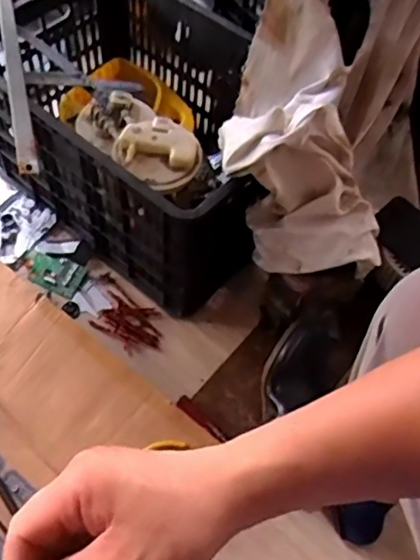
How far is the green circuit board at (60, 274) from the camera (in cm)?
98.4
